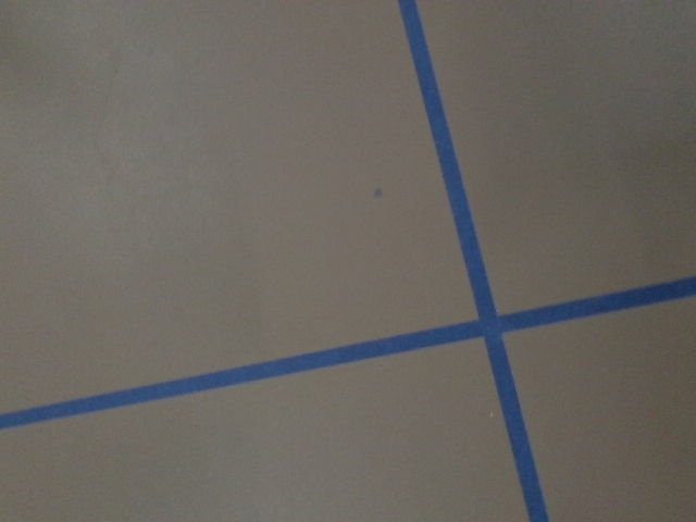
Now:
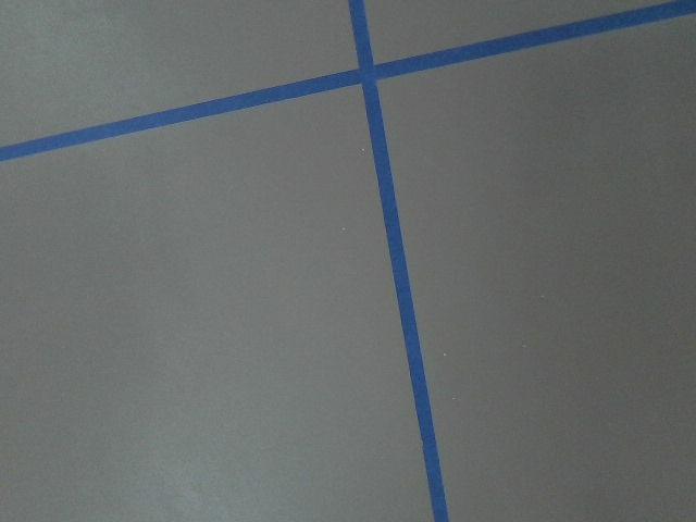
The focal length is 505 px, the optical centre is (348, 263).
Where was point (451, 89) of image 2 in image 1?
[596, 344]
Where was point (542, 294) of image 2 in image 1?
out of view
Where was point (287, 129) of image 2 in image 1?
[397, 389]
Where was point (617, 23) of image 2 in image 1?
out of view
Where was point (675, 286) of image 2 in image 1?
out of view
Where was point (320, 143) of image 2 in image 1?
[437, 405]
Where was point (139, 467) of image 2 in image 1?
out of view
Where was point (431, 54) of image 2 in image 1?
[566, 304]
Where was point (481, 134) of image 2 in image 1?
[638, 397]
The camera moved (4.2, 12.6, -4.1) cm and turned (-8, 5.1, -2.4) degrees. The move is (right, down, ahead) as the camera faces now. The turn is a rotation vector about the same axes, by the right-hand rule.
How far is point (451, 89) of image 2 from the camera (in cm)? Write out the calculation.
Match in image 1: (596, 344)
Lens distortion: small
Without the rotation = (596, 344) rotated by (8, -5.1, 2.4) degrees = (538, 280)
Parallax in y = 280 - 89 = 191 px
Pixels from centre = 280 - 263 = 17 px
Depth = (focal length * move down - pixels from centre * move ahead) / parallax = (505 * 12.6 - 17 * (-4.1)) / 191 = (6363 - (-69.7)) / 191 = 6432.7 / 191 = 33.7 cm
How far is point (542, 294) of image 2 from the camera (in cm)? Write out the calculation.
Match in image 1: out of view, so can't triangulate
Estimated depth: about 34.1 cm
